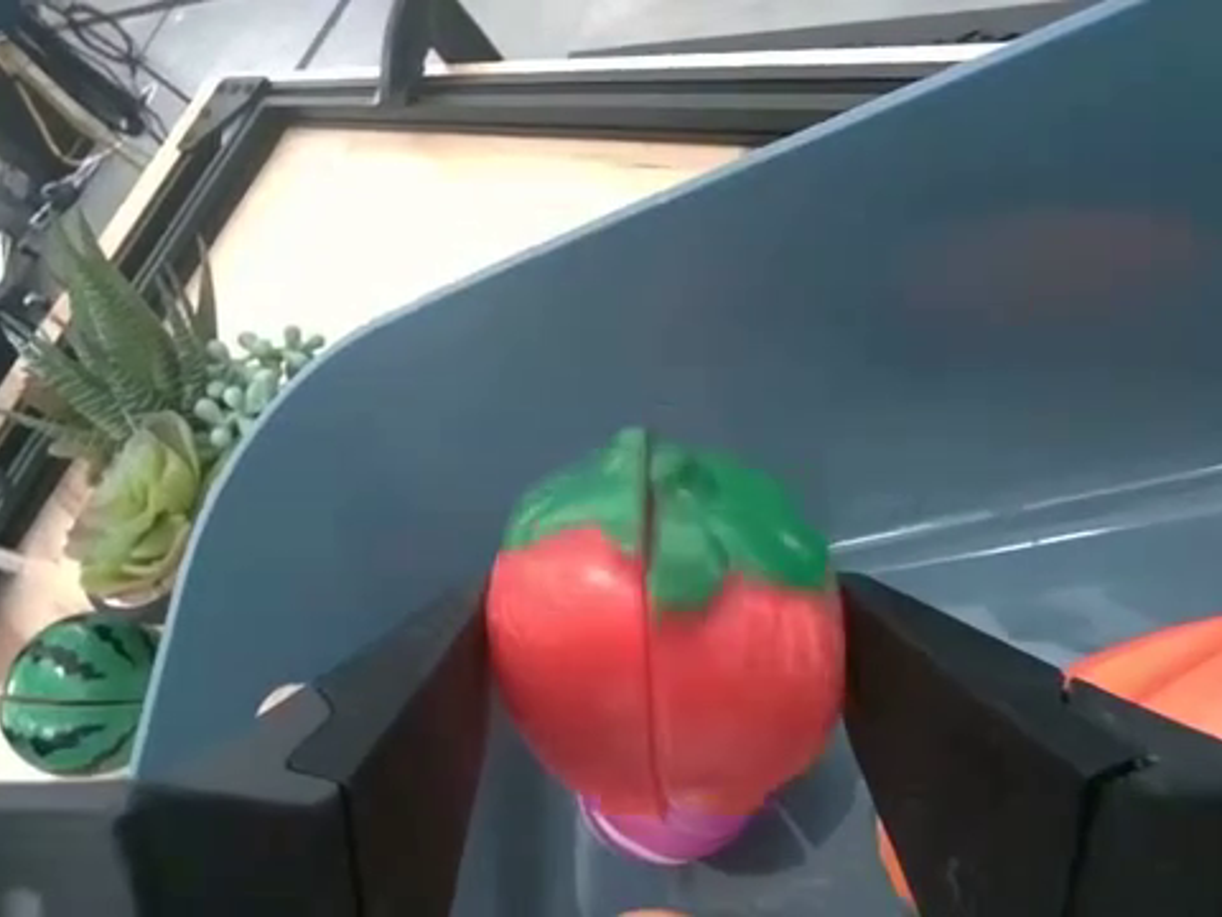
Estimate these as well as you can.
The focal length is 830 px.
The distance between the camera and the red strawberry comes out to 3 inches.
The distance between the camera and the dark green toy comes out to 12 inches.
